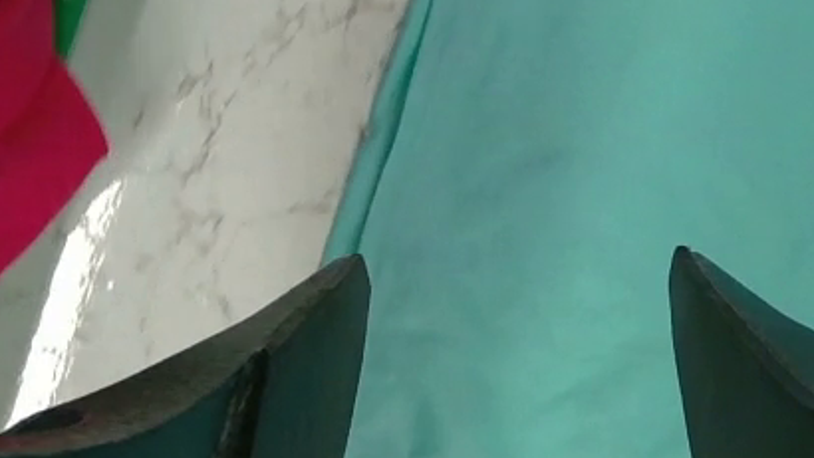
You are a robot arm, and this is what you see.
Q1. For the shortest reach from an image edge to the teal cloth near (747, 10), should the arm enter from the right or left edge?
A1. Right.

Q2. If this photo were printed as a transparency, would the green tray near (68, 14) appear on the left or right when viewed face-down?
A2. Right.

